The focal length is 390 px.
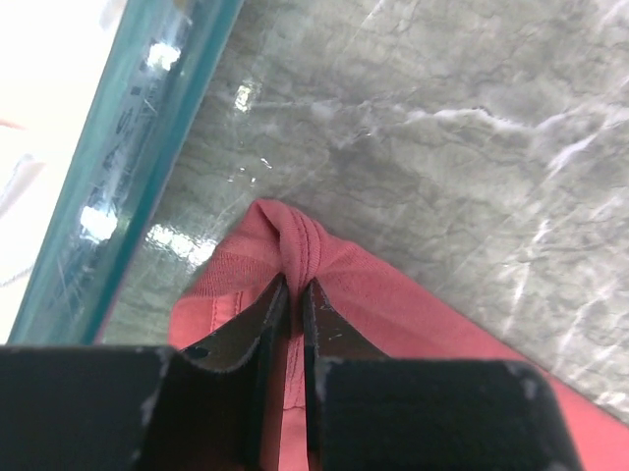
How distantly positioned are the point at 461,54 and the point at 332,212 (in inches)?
2.96

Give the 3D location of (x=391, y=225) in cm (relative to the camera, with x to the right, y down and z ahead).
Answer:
(3.2, -0.5, 15.7)

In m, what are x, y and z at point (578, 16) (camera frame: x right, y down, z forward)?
(0.097, -0.081, 0.139)

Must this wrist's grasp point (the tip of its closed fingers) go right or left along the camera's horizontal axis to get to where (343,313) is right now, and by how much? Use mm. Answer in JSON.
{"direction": "right", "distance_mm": 19}

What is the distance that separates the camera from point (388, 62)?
0.456 feet

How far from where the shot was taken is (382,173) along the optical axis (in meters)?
0.151

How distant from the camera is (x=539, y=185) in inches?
6.18

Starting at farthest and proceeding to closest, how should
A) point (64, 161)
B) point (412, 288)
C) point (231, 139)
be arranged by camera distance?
1. point (412, 288)
2. point (231, 139)
3. point (64, 161)

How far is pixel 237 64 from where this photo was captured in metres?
0.136

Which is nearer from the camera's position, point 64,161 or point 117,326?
point 64,161

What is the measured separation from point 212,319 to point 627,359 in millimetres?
199

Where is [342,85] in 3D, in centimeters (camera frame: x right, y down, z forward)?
(1.1, -5.6, 14.0)

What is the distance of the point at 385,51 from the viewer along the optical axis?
0.453 ft

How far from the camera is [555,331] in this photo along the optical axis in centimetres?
17.8

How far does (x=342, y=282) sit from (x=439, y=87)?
0.277ft

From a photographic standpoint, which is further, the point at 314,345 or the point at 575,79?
the point at 575,79

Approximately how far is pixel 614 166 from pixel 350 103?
113mm

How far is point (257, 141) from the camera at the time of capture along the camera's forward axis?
0.144 m

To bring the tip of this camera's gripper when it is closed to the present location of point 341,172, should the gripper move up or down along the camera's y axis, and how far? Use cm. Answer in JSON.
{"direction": "up", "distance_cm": 4.3}

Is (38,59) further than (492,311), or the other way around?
(492,311)

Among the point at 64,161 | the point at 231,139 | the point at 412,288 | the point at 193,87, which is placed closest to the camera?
the point at 193,87

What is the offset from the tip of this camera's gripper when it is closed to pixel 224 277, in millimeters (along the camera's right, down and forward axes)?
(-30, -2, 7)

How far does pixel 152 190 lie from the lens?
0.230 feet

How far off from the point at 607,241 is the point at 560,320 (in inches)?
1.60

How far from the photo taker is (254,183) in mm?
149

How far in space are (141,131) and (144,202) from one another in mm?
13

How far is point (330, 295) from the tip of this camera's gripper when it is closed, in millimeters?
19
